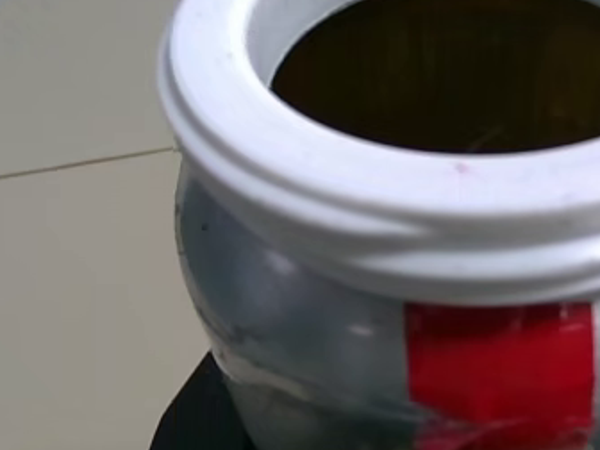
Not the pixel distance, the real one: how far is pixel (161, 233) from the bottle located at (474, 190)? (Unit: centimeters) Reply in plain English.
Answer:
The distance from pixel (161, 233) to the bottle located at (474, 190) is 28.1cm.
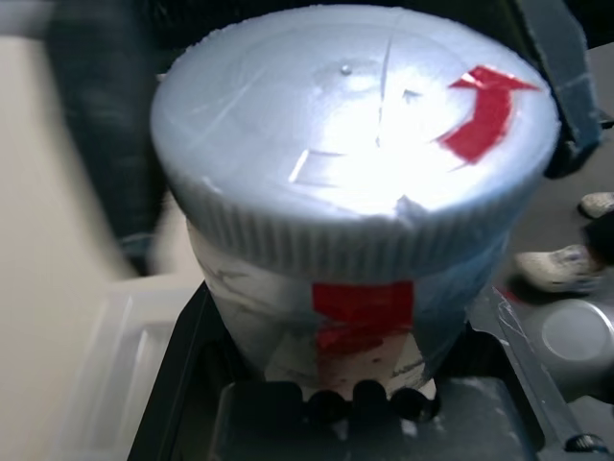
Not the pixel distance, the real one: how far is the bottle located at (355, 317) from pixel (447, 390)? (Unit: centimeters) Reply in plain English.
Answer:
The distance from the bottle located at (355, 317) to pixel (447, 390) is 2.1cm.
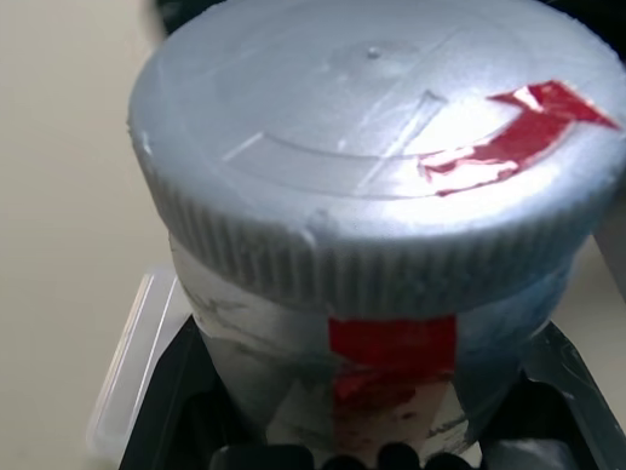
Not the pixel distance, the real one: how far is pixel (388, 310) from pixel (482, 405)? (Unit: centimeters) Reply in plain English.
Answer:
The distance from pixel (388, 310) to pixel (482, 405) is 3.4cm.
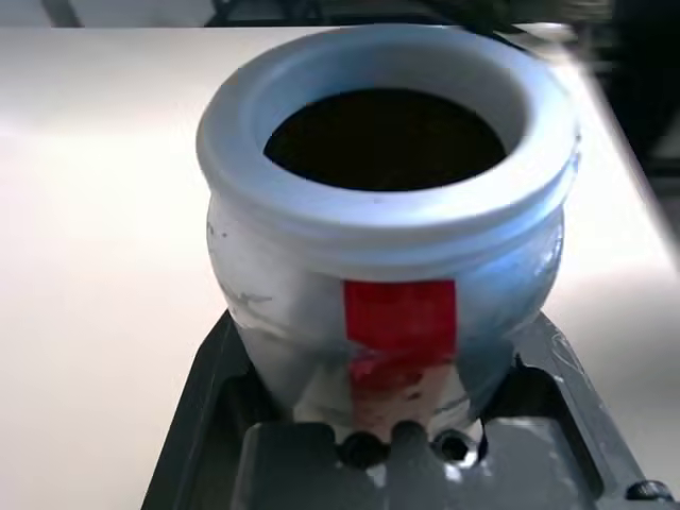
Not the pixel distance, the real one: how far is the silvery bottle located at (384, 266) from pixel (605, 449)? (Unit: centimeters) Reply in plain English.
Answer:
The distance from the silvery bottle located at (384, 266) to pixel (605, 449) is 4.7cm.
